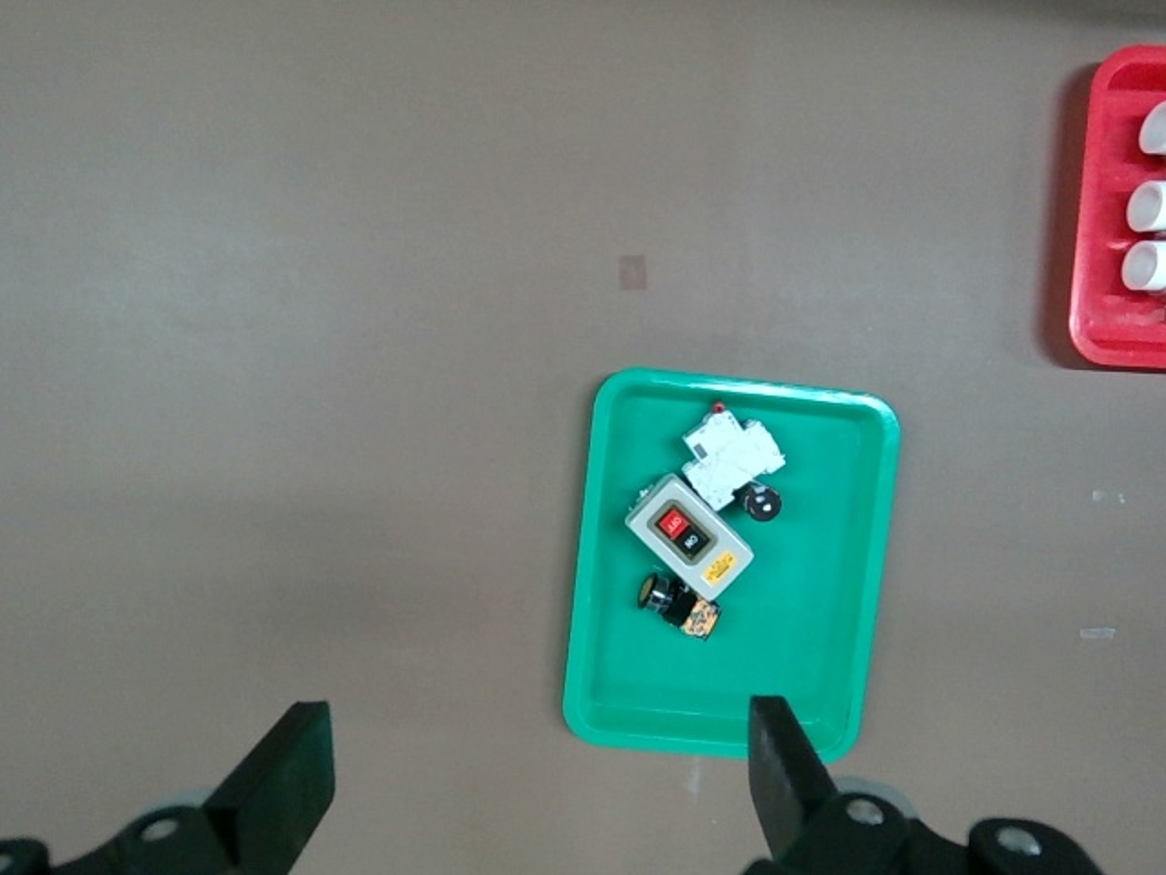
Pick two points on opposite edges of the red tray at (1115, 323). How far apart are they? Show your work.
Physical size ~ 25.9 cm
Opposite edges: (1117, 51), (1117, 365)
Size in the image = 365 - 51 = 314 px
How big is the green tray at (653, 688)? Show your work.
Physical size ~ 32.9 cm
Opposite edges: (710, 754), (751, 381)
Size in the image = sqrt((751 - 710)**2 + (754 - 381)**2) = 375 px
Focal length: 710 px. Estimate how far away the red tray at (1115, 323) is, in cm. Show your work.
Distance = focal length * physical size / size in the image = 710 * 25.9 / 314 = 58.6 cm
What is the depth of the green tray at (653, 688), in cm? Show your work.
Distance = focal length * physical size / size in the image = 710 * 32.9 / 375 = 62.3 cm
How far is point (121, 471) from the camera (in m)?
0.624
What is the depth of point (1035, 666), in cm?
64.7
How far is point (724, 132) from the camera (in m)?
0.605
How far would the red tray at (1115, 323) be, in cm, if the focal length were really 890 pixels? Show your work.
Distance = focal length * physical size / size in the image = 890 * 25.9 / 314 = 73.4 cm
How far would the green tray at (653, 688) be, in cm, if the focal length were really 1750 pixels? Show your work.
Distance = focal length * physical size / size in the image = 1750 * 32.9 / 375 = 153.5 cm
